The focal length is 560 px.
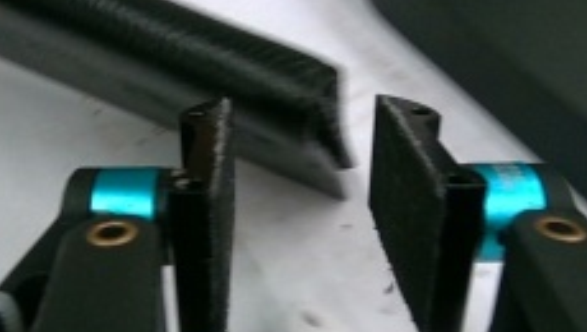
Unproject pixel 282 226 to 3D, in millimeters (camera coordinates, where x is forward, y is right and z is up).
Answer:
(187, -4, -20)

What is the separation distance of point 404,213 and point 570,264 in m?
0.036

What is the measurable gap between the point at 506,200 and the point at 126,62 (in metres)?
0.102

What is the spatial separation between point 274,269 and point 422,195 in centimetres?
9.4

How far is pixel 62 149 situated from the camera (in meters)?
0.211

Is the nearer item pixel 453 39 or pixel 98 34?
pixel 98 34

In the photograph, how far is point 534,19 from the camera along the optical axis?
0.261m

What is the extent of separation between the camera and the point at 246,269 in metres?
0.176

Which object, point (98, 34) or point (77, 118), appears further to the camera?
point (77, 118)

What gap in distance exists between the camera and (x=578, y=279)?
2.56 inches

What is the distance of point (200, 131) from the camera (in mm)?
98

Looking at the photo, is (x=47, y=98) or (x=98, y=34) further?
(x=47, y=98)

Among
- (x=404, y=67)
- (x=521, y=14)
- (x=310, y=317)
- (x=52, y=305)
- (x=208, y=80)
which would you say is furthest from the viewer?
(x=521, y=14)

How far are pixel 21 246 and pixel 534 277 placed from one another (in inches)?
6.54

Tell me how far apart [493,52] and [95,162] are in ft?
0.497

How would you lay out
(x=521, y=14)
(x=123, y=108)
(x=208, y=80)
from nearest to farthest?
(x=208, y=80), (x=123, y=108), (x=521, y=14)

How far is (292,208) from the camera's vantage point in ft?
0.630

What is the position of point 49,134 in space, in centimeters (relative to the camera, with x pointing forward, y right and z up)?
(21.6, -9.7, 1.3)

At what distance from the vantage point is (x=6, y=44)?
191mm

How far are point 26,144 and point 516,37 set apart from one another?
0.213 metres

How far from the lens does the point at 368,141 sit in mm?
212

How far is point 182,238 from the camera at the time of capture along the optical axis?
8.2 cm

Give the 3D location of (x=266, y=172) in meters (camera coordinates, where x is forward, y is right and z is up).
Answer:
(0.202, -0.010, -0.002)
